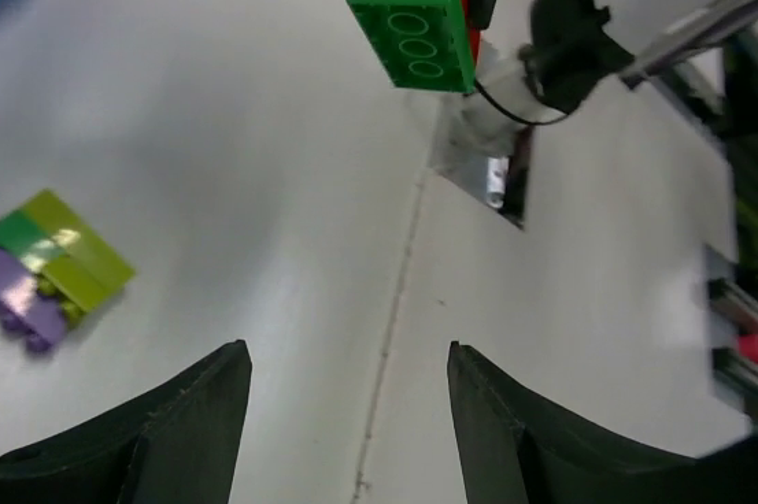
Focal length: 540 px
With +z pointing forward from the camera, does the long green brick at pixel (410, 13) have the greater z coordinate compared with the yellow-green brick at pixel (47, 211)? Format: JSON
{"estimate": "no"}
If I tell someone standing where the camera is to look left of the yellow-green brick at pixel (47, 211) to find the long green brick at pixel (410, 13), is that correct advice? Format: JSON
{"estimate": "no"}
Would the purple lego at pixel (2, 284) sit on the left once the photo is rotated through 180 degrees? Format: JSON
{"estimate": "no"}
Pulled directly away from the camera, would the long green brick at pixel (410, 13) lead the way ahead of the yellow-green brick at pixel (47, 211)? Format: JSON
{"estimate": "no"}
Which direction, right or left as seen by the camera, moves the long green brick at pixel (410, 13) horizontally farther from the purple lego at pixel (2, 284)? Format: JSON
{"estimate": "right"}
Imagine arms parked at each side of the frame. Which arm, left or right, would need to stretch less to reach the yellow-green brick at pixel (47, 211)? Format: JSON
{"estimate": "left"}
